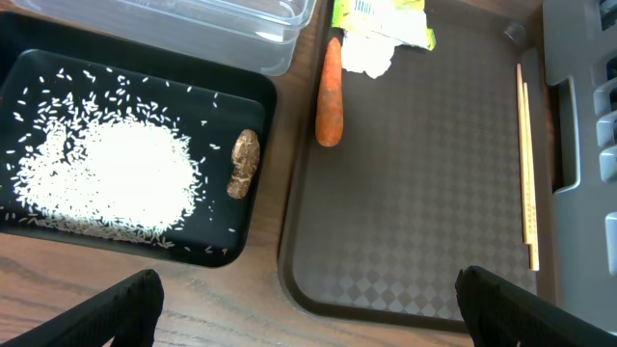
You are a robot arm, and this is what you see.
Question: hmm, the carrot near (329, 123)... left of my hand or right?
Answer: right

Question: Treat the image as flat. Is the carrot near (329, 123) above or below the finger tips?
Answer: above

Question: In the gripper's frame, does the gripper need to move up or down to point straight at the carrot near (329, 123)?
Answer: down

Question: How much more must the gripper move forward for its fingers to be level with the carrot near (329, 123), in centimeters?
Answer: 24

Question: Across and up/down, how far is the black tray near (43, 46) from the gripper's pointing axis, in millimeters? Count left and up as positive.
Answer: +271, +50

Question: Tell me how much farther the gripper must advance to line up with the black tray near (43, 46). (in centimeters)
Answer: 27

